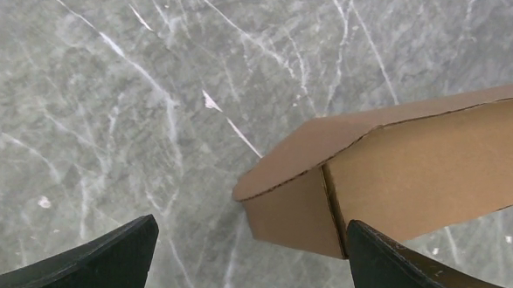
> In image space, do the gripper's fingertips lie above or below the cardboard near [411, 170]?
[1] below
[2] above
1
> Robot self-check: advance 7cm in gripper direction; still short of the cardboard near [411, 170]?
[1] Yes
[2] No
2
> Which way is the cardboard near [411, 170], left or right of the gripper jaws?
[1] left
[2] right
2
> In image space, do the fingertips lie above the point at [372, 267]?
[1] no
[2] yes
2
